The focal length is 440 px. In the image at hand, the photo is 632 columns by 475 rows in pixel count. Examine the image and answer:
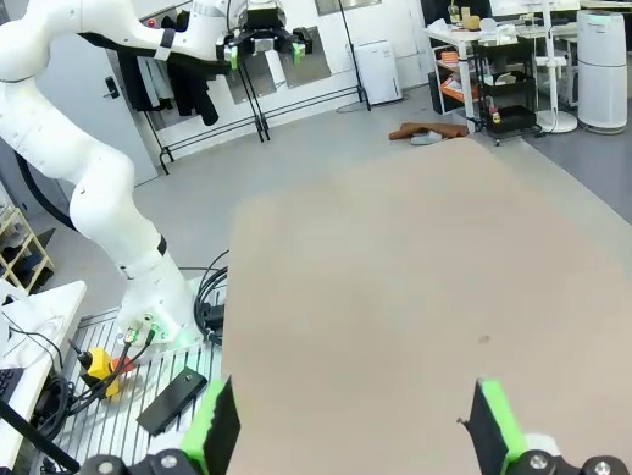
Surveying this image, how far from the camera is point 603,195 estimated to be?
2.043 metres

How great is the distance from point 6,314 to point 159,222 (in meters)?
2.186

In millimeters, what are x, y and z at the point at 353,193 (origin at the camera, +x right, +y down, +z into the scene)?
(77, -92, 900)

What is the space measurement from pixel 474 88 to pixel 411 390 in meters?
2.940

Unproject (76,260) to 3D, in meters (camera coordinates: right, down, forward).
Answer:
(-1.925, 0.161, 3.129)

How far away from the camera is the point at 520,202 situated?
2.370 ft

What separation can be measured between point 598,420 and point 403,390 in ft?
0.763

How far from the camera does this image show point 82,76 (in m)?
3.358

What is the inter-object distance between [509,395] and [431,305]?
0.591 ft

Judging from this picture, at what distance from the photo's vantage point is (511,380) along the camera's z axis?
447 millimetres

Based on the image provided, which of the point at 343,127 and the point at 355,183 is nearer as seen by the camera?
the point at 355,183

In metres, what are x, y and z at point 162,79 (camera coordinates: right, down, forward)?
(-1.425, -1.475, 3.712)

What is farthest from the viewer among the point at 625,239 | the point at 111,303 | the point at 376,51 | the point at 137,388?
the point at 376,51

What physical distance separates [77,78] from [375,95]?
109.89 inches

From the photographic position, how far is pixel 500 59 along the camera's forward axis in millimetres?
2552

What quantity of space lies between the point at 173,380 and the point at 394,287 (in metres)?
0.461

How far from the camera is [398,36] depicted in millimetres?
3975

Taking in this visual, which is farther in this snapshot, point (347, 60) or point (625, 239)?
point (347, 60)

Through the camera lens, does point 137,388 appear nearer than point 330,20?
Yes

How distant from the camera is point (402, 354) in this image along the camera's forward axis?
0.528 meters

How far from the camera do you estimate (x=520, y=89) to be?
2.621 m

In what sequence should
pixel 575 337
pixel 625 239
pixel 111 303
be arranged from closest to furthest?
1. pixel 575 337
2. pixel 625 239
3. pixel 111 303

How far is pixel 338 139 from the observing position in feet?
11.782
